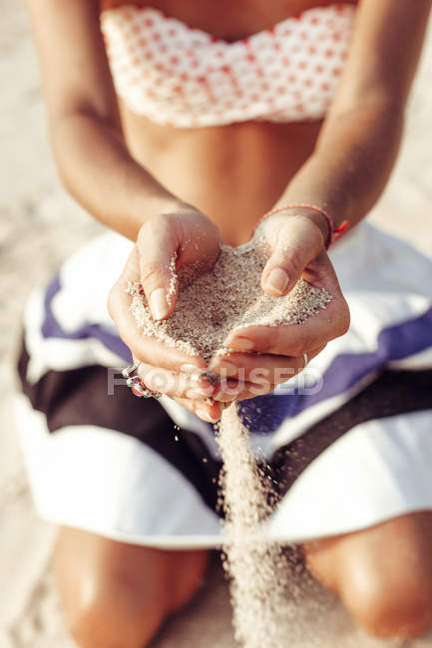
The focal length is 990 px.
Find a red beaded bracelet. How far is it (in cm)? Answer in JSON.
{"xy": [328, 218], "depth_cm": 74.2}
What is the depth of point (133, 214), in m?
0.774
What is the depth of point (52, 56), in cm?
87.4
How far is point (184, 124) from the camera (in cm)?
94.4
